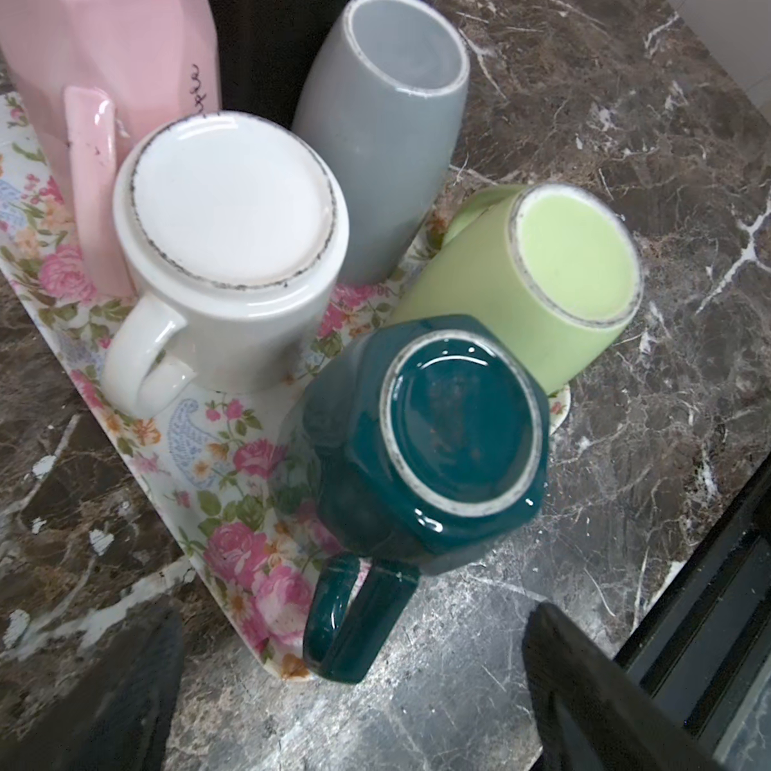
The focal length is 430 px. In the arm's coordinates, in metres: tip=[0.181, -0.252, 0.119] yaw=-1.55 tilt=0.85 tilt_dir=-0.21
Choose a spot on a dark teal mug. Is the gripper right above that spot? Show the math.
Dark teal mug: pixel (441, 441)
Where the gripper would land: (302, 607)
Error right in the picture ≈ 0.024 m
Error up in the picture ≈ 0.042 m
Picture right, in the arm's axes = (cos(yaw), sin(yaw)) = (cos(-1.55), sin(-1.55)) = (0.021, -1.000)
Picture up, in the arm's axes = (-sin(yaw), cos(yaw)) = (1.000, 0.021)
Move = error right × picture right + error up × picture up = 0.024 × (0.021, -1.000) + 0.042 × (1.000, 0.021) = (0.043, -0.023) m
New position = tip + move = (0.181, -0.252) + (0.043, -0.023) = (0.224, -0.275) m
Distance to move = √(0.043² + (-0.023)²) = 0.049 m
Lined up (within 0.02 m)? 0.049 ≥ 0.02, so no
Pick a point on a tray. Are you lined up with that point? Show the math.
Tray: pixel (7, 193)
Where the gripper would land: (302, 607)
Error right in the picture ≈ -0.146 m
Error up in the picture ≈ 0.176 m
Picture right, in the arm's axes = (cos(yaw), sin(yaw)) = (cos(-1.55), sin(-1.55)) = (0.021, -1.000)
Picture up, in the arm's axes = (-sin(yaw), cos(yaw)) = (1.000, 0.021)
Move = error right × picture right + error up × picture up = -0.146 × (0.021, -1.000) + 0.176 × (1.000, 0.021) = (0.173, 0.150) m
New position = tip + move = (0.181, -0.252) + (0.173, 0.150) = (0.354, -0.102) m
Distance to move = √(0.173² + 0.150²) = 0.229 m
Lined up (within 0.02 m)? 0.229 ≥ 0.02, so no
